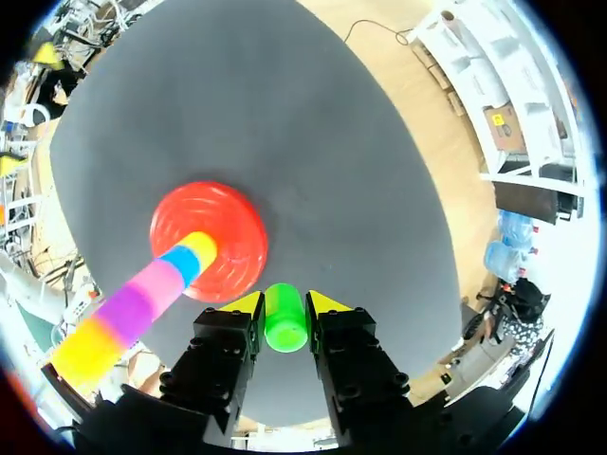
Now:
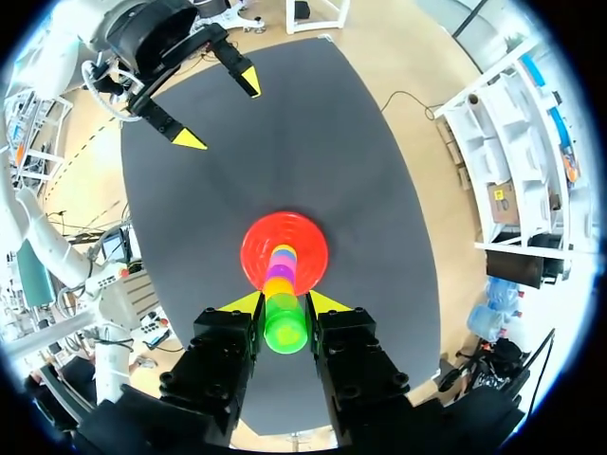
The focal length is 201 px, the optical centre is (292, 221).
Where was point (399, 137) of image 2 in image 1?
[371, 66]
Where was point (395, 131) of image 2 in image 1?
[365, 60]
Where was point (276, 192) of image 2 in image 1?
[177, 161]
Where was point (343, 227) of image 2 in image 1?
[280, 183]
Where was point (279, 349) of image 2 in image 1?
on the gripper
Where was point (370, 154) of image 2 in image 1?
[301, 66]
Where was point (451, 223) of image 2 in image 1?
[451, 153]
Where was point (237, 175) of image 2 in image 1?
[135, 157]
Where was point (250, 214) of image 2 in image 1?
[157, 199]
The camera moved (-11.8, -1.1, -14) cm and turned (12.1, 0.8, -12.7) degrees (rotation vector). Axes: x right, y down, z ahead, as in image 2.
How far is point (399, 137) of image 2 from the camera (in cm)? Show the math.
Match in image 1: (371, 66)
Lens distortion: too large to triangulate
Depth ≈ 110.6 cm
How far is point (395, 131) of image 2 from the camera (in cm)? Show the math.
Match in image 1: (365, 60)
Lens distortion: too large to triangulate
Depth ≈ 110.6 cm
